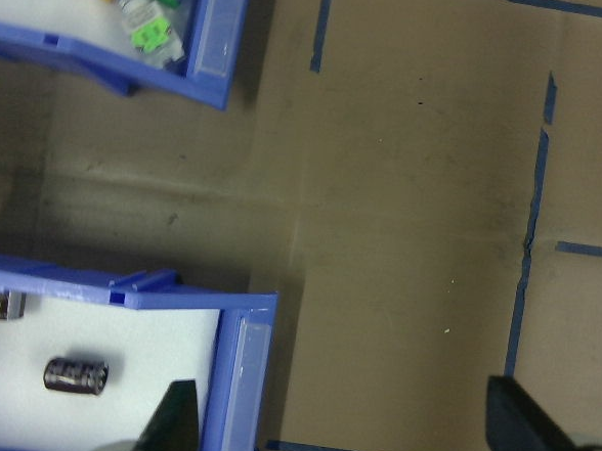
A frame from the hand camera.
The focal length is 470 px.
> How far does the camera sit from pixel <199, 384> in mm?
461
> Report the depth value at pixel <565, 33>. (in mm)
463
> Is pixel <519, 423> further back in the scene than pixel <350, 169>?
no
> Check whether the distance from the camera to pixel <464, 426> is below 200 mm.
no
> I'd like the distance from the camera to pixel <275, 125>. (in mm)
467
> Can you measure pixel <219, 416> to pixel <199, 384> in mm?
54
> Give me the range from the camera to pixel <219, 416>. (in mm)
416
